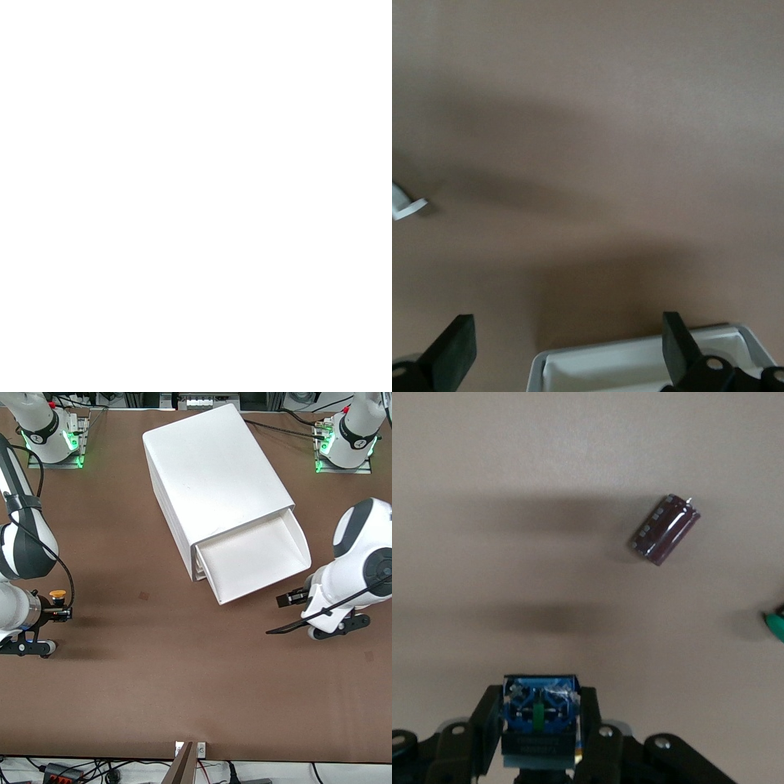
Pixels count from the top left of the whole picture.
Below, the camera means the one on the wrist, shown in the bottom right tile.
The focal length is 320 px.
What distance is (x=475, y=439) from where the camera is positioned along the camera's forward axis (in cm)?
25.3

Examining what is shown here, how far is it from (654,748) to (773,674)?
0.888ft

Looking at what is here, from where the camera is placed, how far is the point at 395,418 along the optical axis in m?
0.246

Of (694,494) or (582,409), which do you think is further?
(694,494)

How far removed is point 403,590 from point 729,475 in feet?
0.991

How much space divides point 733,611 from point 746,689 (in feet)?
0.289

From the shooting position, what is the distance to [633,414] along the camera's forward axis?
25.1 centimetres

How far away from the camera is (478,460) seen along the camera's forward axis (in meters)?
0.257

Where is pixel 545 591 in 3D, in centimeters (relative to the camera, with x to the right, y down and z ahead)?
(-3.9, 0.3, 29.3)

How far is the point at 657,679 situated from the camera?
0.324 metres

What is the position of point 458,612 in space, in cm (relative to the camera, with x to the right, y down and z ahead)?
(-12.2, 2.3, 29.8)

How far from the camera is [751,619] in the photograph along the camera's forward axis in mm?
306

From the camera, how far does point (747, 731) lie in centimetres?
34.6

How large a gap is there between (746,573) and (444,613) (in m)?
0.278

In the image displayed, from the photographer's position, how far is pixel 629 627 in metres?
0.306

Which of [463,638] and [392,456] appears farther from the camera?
[463,638]

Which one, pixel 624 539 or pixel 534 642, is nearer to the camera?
pixel 624 539
